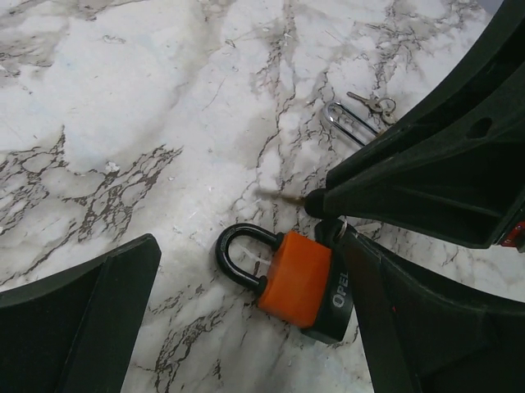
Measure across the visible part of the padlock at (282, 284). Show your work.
Real size ≈ 4.2 cm
Opposite edges: (267, 311), (308, 239)
Apparent size = √((308 - 267)² + (311 - 239)²) = 83 px
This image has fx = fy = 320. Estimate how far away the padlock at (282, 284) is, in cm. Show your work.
Depth = focal length × real size / apparent size = 320 × 4.2 / 83 = 16.2 cm
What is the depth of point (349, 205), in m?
0.17
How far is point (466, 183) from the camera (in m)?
0.14
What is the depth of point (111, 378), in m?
0.10
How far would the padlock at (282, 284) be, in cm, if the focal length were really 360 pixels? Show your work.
Depth = focal length × real size / apparent size = 360 × 4.2 / 83 = 18.2 cm
